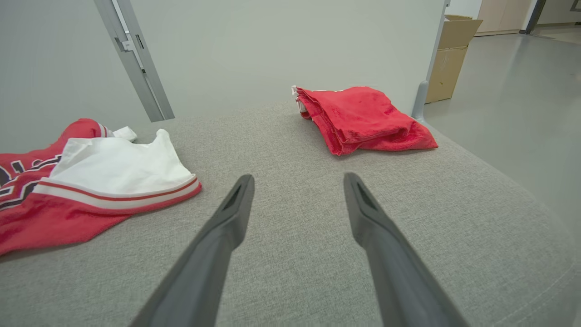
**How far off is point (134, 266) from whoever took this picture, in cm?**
It's 19.0 centimeters away.

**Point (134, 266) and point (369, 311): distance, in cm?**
Around 19.7 centimeters.

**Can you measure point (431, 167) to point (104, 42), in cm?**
It comes to 79.9 centimeters.

